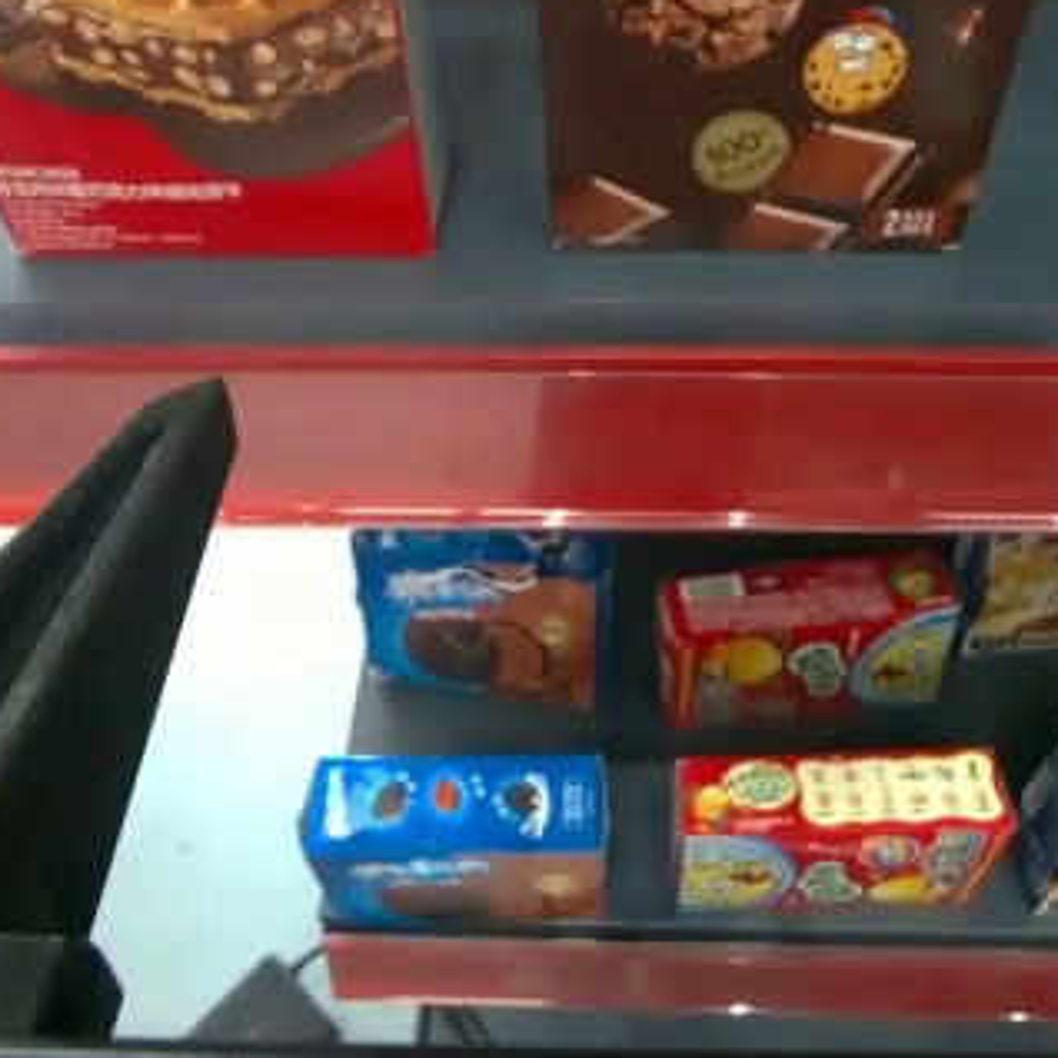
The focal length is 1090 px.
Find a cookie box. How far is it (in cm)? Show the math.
Location: (447, 840)
Endpoints: (304, 844), (603, 838)
Span in the image = sqrt((603 - 304)^2 + (844 - 838)^2) = 299 px
True span ≈ 13.3 cm
Distance from the camera = focal length * true span / span in the image = 1090 * 13.3 / 299 = 48.5 cm
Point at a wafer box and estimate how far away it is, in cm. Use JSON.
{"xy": [158, 28], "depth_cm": 20.4}
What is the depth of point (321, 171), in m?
0.224
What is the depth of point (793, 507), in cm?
24.3
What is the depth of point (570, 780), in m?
0.490
